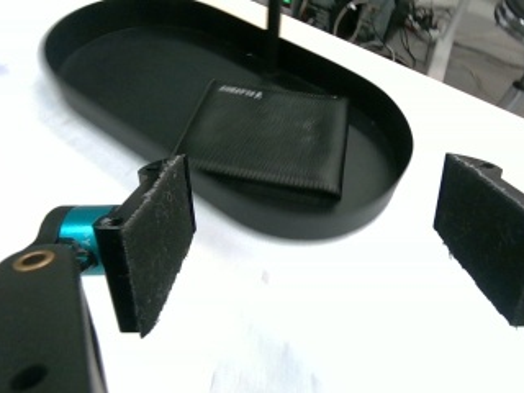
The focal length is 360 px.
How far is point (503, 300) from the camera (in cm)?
8.4
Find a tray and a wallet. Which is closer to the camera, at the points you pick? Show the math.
Tray: at (364, 210), depth ≈ 20.5 cm
Wallet: at (275, 140), depth ≈ 24.5 cm
Comparison: 20.5 < 24.5
Closer: tray
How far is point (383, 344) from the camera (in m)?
0.19
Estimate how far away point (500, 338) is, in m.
0.20
